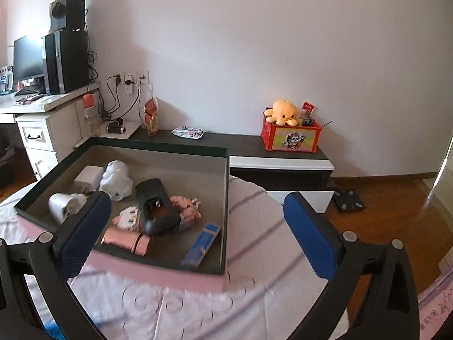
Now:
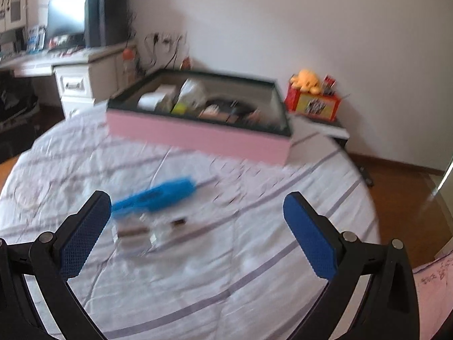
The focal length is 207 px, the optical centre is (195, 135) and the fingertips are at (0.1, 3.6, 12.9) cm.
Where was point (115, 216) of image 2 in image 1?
out of view
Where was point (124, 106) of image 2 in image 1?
[30, 211]
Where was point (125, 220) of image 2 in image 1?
out of view
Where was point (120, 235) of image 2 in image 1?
out of view
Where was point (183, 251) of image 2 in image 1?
out of view
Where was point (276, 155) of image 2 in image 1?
[207, 287]
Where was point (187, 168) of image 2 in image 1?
[96, 298]
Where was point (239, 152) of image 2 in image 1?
[157, 282]
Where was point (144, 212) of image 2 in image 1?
out of view
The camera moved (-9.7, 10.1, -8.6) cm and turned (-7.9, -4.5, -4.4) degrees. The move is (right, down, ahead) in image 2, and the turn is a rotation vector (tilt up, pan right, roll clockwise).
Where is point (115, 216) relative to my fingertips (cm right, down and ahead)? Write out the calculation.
Same point in image 1: out of view, so can't triangulate
Estimated depth ≈ 18.3 cm
Right of the camera ≈ -8.0 cm
Down from the camera ≈ 8.0 cm
From the fingertips = (right, down, depth) − fingertips = (-8.0, 8.0, 18.3) − (0.1, 3.6, 12.9) = (-8.1, 4.4, 5.4) cm
Between the fingers? no
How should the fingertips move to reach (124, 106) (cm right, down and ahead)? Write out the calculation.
Same point in image 1: (30, 211)
Lens distortion: too large to triangulate
Estimated depth ≈ 29.6 cm
Right of the camera ≈ -10.7 cm
Down from the camera ≈ -4.3 cm
From the fingertips = (right, down, depth) − fingertips = (-10.7, -4.3, 29.6) − (0.1, 3.6, 12.9) = (-10.8, -7.9, 16.7) cm
Between the fingers? no
